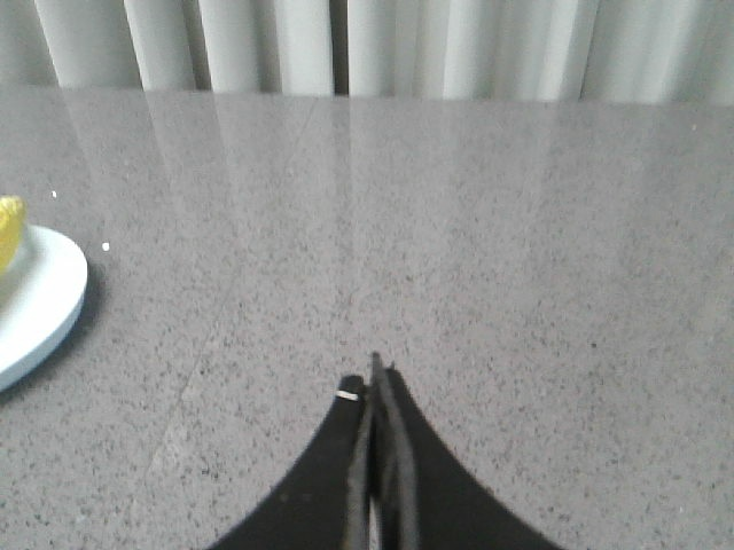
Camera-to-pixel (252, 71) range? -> The camera is 28.5 inches from pixel (252, 71).
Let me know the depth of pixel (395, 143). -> It's roughly 23.0 inches from the lens.
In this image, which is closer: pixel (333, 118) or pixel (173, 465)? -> Pixel (173, 465) is nearer the lens.
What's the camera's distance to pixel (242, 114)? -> It's roughly 25.6 inches from the lens.
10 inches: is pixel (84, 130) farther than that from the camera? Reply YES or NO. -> YES
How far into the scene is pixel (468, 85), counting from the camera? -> Depth: 26.9 inches.
